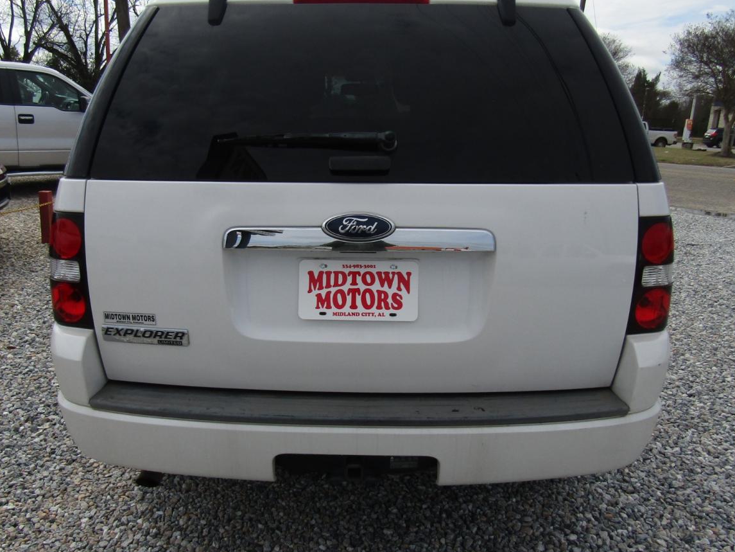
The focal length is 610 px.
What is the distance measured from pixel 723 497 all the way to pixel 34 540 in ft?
9.24

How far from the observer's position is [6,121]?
31.3 ft

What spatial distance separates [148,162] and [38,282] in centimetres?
451

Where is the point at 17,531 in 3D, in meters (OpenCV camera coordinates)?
(-1.34, 0.98, 2.30)

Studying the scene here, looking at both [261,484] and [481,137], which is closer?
[481,137]

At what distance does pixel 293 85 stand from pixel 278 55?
11 centimetres

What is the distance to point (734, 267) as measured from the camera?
7.18 m

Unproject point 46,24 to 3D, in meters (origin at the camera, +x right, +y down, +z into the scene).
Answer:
(-17.64, -13.82, 33.20)

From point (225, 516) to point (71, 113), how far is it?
31.5 ft

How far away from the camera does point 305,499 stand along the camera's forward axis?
8.33 ft

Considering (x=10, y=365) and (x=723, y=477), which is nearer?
(x=723, y=477)

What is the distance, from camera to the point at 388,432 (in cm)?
178

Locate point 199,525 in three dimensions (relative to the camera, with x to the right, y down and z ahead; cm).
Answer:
(-65, 97, 236)

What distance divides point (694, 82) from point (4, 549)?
3866 centimetres

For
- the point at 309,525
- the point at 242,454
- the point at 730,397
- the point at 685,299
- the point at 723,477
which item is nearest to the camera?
the point at 242,454

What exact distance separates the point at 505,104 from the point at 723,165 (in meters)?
32.2

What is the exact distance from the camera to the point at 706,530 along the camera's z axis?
247 cm

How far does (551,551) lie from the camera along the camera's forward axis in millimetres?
2299

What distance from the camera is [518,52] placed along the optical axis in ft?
6.33

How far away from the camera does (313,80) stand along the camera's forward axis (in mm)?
1887

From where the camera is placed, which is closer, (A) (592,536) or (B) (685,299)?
(A) (592,536)

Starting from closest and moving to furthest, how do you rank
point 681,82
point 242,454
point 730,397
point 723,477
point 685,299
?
point 242,454 → point 723,477 → point 730,397 → point 685,299 → point 681,82

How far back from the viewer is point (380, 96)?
1872mm
